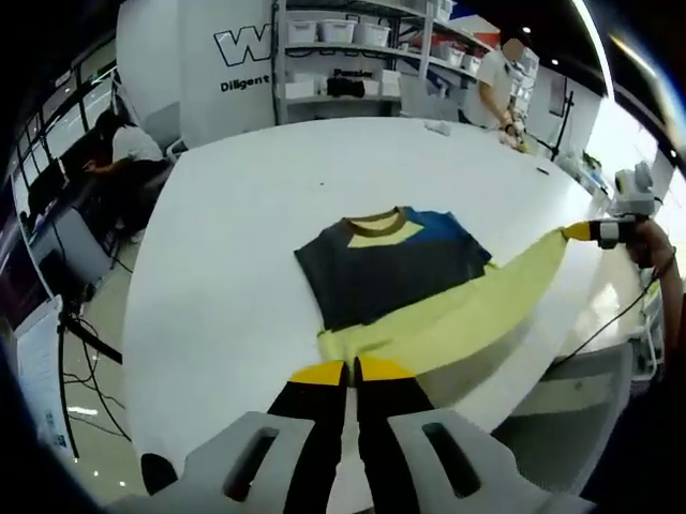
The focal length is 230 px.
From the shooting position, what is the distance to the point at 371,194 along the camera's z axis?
507mm

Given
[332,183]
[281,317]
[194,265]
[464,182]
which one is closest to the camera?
[281,317]

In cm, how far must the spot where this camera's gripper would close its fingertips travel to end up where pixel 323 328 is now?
17.9

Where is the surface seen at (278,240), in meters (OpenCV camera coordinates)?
(-0.127, -0.031, 0.400)

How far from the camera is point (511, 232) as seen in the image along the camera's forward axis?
1.492 ft

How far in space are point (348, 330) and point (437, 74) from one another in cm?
366.7

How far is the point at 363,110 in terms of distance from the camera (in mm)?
2376

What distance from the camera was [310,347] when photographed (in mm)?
276

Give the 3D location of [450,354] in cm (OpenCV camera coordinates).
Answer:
(7.0, 6.7, 13.5)

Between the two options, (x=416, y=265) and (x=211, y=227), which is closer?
(x=416, y=265)

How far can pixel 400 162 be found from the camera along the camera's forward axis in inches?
25.22

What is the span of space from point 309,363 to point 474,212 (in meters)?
0.492

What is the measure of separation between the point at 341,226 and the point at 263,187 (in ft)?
0.808

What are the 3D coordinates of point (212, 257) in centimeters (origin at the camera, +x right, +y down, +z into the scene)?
(-24.8, 0.0, 36.5)

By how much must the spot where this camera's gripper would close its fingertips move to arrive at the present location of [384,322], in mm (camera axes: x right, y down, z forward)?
(52, 39, 175)

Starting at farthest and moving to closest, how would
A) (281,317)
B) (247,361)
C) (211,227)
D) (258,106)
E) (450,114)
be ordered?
(258,106), (450,114), (211,227), (281,317), (247,361)

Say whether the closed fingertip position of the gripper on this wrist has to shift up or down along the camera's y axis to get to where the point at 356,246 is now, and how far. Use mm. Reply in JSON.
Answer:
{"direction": "up", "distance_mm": 68}

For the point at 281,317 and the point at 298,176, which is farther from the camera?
the point at 298,176

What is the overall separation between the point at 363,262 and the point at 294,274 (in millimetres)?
112

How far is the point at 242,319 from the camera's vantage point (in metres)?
0.294

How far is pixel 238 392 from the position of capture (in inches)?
8.87

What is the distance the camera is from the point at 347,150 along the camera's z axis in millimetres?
679

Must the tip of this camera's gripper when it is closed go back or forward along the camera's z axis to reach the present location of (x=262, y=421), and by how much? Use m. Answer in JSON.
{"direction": "back", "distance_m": 0.068}

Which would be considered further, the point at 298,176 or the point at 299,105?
the point at 299,105

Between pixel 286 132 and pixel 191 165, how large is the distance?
404mm

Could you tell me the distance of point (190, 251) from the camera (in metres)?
0.372

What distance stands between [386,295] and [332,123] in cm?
87.7
